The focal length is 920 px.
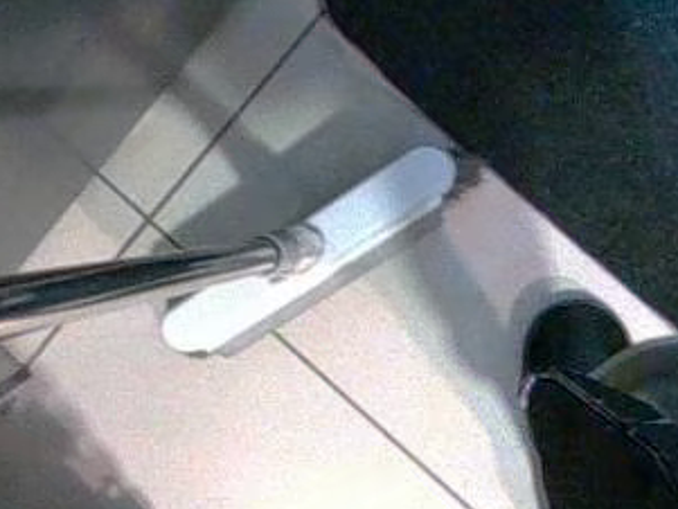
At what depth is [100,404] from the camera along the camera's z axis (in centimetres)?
66.4

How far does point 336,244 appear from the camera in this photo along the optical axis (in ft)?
1.851

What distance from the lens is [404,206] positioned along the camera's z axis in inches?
22.16

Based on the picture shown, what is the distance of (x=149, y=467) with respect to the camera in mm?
670

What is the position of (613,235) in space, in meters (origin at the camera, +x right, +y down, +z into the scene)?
(0.174, -0.012, 0.624)

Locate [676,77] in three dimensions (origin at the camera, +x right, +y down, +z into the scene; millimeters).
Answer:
(205, -109, 607)

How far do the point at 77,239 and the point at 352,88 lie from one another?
8.95 inches

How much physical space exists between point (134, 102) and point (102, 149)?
4.3cm

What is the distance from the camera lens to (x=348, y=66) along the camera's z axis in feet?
2.103

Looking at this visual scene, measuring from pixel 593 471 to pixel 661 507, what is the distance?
0.014 metres

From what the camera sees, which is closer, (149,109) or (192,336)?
(192,336)

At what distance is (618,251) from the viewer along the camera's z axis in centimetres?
62.6

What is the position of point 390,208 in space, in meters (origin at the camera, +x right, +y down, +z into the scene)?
(0.029, -0.027, 0.563)

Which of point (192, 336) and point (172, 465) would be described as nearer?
point (192, 336)

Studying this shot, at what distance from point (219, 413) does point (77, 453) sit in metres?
0.115

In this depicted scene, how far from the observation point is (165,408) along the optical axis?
669 mm

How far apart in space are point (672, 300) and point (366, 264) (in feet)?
0.652

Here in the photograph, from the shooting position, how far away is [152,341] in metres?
0.675

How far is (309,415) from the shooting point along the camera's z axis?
0.666 meters

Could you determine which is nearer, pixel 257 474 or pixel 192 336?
pixel 192 336

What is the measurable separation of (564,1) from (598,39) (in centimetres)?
3.2
